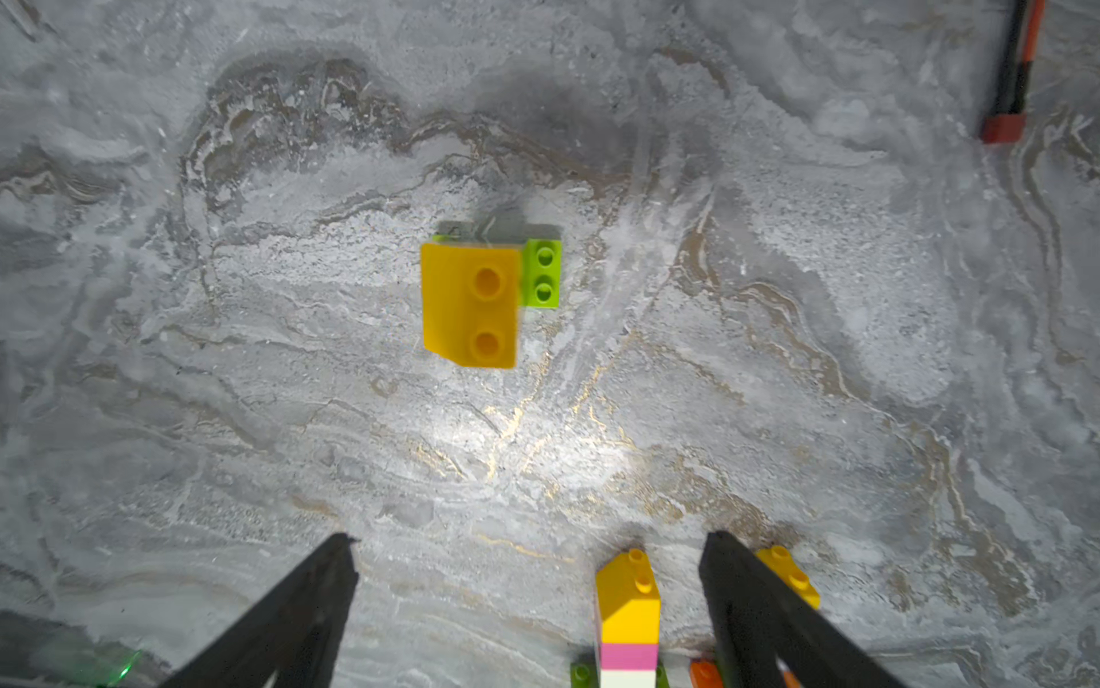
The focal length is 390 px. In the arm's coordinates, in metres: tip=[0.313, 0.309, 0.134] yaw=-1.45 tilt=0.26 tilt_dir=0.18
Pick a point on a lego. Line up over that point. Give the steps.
Lego: at (467, 276)
Going straight down, the gripper lands at: (539, 386)
Error right in the picture ≈ -0.019 m
Error up in the picture ≈ 0.063 m
Picture right, in the arm's axes = (cos(yaw), sin(yaw)) = (cos(-1.45), sin(-1.45)) = (0.121, -0.993)
Picture up, in the arm's axes = (-sin(yaw), cos(yaw)) = (0.993, 0.121)
Move = error right * picture right + error up * picture up = -0.019 * (0.121, -0.993) + 0.063 * (0.993, 0.121) = (0.060, 0.026) m
New position = tip + move = (0.313, 0.309) + (0.060, 0.026) = (0.373, 0.335) m
Distance to move = sqrt(0.060^2 + 0.026^2) = 0.065 m
Lined up before moving (within 0.02 m)? 0.065 >= 0.02, so no
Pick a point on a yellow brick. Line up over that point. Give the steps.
Yellow brick: at (628, 598)
Going straight down, the gripper lands at: (539, 386)
Error right in the picture ≈ 0.051 m
Error up in the picture ≈ -0.105 m
Picture right, in the arm's axes = (cos(yaw), sin(yaw)) = (cos(-1.45), sin(-1.45)) = (0.121, -0.993)
Picture up, in the arm's axes = (-sin(yaw), cos(yaw)) = (0.993, 0.121)
Move = error right * picture right + error up * picture up = 0.051 * (0.121, -0.993) + (-0.105) * (0.993, 0.121) = (-0.098, -0.063) m
New position = tip + move = (0.313, 0.309) + (-0.098, -0.063) = (0.215, 0.246) m
Distance to move = sqrt((-0.098)^2 + (-0.063)^2) = 0.117 m
Lined up before moving (within 0.02 m)? 0.117 >= 0.02, so no
